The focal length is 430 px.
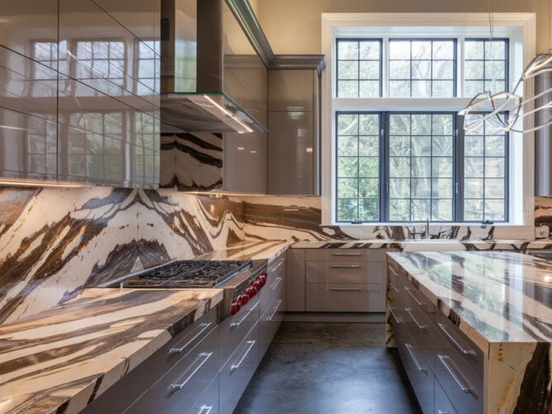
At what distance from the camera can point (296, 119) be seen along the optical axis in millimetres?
4609

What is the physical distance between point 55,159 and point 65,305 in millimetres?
704

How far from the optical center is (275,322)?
12.4 ft

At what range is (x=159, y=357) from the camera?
1.38 metres

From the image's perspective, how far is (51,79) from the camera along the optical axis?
129 cm

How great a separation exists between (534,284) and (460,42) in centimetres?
385

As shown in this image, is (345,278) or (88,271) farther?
(345,278)

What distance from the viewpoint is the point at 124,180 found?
177 cm

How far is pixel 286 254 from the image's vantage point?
4466 millimetres

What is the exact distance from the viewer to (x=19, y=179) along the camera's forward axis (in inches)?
47.1

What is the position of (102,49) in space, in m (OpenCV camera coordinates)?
(-0.58, -0.54, 1.57)

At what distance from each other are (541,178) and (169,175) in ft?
12.9

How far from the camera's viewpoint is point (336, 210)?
511 centimetres

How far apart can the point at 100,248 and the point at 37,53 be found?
3.72ft

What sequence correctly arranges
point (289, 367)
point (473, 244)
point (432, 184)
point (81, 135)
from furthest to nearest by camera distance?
point (432, 184) > point (473, 244) > point (289, 367) > point (81, 135)

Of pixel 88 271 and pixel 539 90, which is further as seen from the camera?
pixel 539 90

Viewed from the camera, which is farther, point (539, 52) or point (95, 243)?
point (539, 52)

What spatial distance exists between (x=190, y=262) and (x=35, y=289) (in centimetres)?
124

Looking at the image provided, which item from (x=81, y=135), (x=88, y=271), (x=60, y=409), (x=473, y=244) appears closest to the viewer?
(x=60, y=409)

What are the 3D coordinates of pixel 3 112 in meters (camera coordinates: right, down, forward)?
(-0.63, -0.22, 1.11)

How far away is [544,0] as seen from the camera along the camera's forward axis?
14.9 feet

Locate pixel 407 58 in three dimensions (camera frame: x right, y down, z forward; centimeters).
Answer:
(157, -178, 500)

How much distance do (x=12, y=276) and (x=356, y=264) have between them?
3.30 meters
